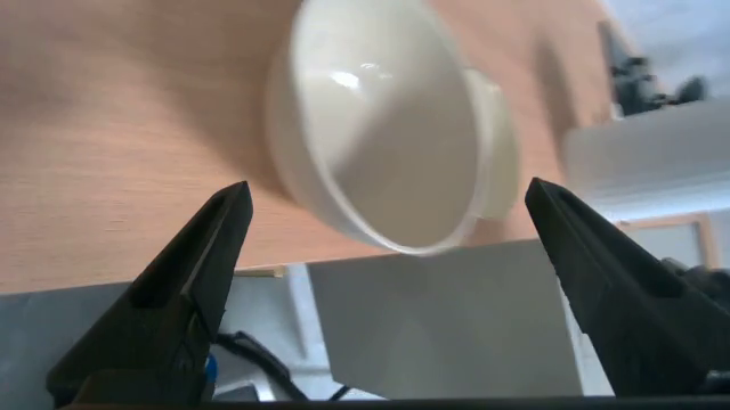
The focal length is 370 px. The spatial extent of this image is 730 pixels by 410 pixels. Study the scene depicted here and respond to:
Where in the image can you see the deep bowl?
(376, 136)

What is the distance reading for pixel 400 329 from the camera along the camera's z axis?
801 mm

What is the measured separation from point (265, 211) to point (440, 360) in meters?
0.65

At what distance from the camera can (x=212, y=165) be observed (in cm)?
17.4

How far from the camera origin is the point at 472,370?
683mm

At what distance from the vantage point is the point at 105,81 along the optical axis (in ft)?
0.48

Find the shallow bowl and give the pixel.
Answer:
(492, 148)

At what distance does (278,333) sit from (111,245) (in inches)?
38.07

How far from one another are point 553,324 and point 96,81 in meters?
0.63

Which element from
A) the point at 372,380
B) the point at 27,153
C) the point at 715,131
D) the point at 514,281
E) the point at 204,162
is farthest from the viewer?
the point at 372,380

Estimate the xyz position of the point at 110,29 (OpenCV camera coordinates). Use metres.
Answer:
(-0.102, -0.075, 0.148)

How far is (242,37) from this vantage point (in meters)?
0.19

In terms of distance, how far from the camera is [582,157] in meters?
0.53

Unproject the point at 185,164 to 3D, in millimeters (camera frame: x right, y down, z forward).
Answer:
(-79, -22, 166)

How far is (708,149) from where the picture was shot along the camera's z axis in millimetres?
440

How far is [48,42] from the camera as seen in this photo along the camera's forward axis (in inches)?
5.32

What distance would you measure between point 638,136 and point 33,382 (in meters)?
1.09

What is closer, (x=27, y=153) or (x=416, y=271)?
(x=27, y=153)
